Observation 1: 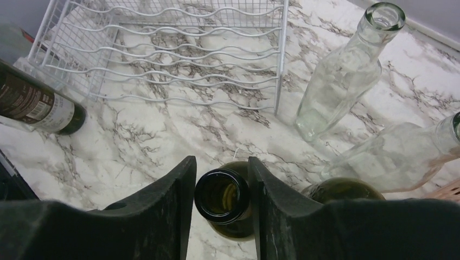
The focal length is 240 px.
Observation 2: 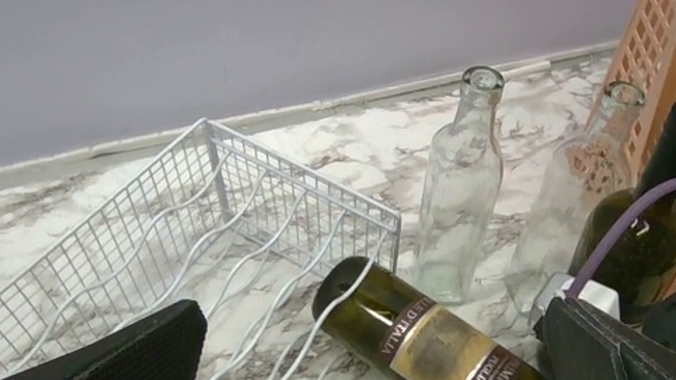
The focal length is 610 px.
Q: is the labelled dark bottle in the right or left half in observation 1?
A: left
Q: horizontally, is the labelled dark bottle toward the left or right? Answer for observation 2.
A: right
